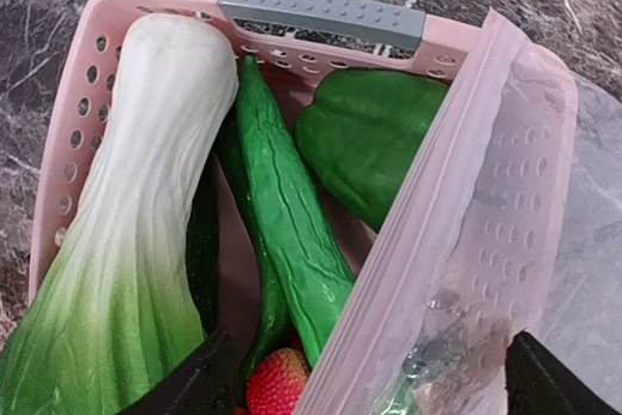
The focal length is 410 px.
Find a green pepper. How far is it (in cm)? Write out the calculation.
Pixel: (364, 126)
Edge pixels: (330, 192), (389, 70)
Size in the image = sqrt((389 - 330)**2 + (192 - 70)**2) = 136 px
Actual size ~ 5.8 cm
Distance = focal length * actual size / size in the image = 410 * 5.8 / 136 = 17.5 cm
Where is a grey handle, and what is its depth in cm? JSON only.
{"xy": [367, 20], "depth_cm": 14.5}
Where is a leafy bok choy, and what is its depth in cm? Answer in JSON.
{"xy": [112, 322], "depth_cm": 11.0}
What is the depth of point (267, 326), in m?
0.173
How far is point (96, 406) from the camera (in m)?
0.097
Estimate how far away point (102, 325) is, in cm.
10.8
